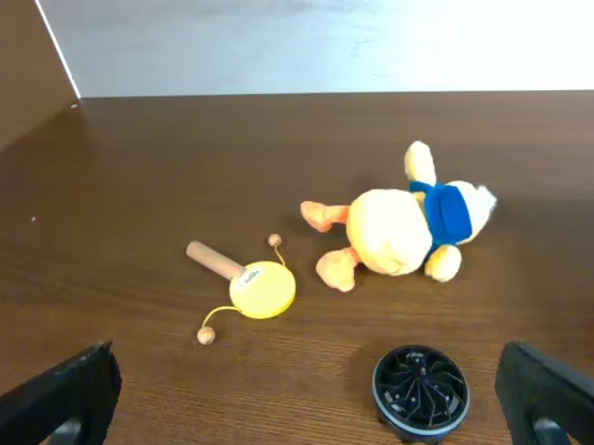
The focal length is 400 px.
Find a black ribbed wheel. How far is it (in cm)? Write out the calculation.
Location: (421, 388)
Edge pixels: (389, 423), (451, 361)
Apparent span = sqrt((451 - 389)^2 + (423 - 361)^2) = 88 px
True span: about 5.0 cm
Depth = focal length * true span / apparent span = 400 * 5.0 / 88 = 22.7 cm
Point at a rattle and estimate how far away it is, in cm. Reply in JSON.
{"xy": [261, 282], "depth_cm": 30.8}
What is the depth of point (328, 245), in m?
0.351
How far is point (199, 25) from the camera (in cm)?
58.5
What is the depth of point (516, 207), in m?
0.367
